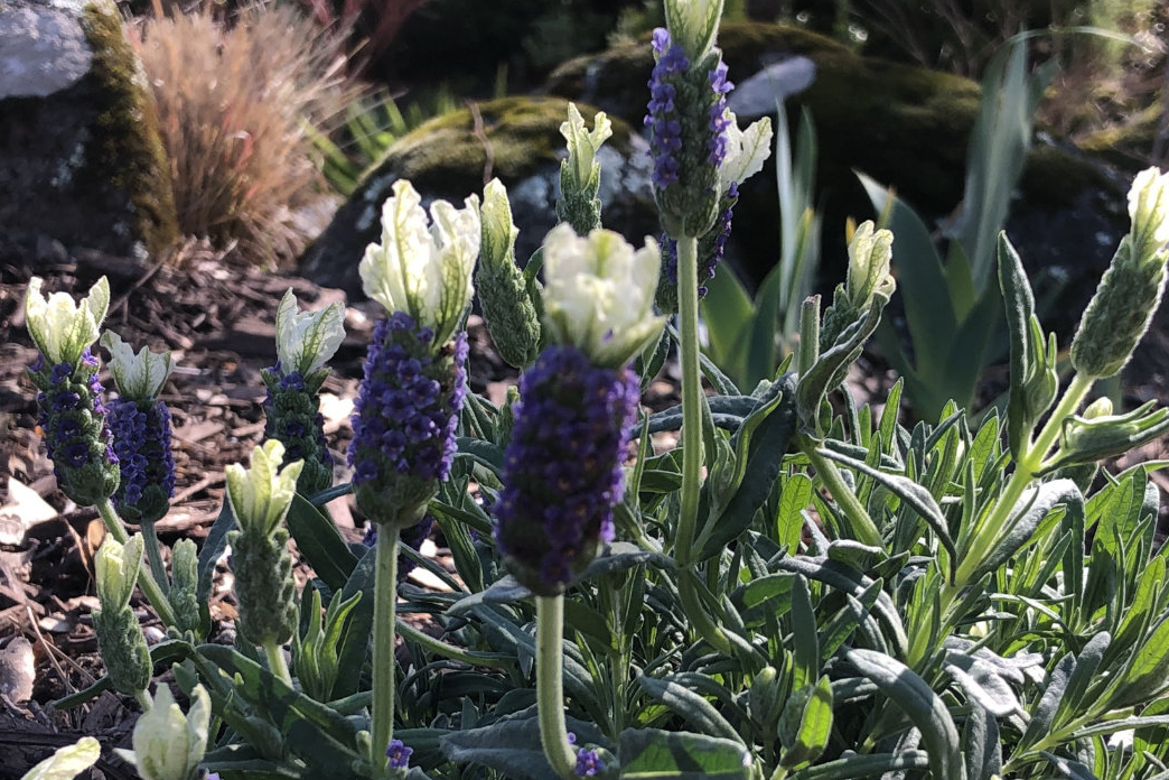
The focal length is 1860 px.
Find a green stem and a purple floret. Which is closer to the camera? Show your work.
Green stem: at (689, 395), depth ~ 25.0 cm
Purple floret: at (564, 467), depth ~ 22.5 cm
Compare the depths: 22.5 < 25.0
Closer: purple floret
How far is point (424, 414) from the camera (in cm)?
23.8
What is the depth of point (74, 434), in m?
0.275
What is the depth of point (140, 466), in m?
0.285
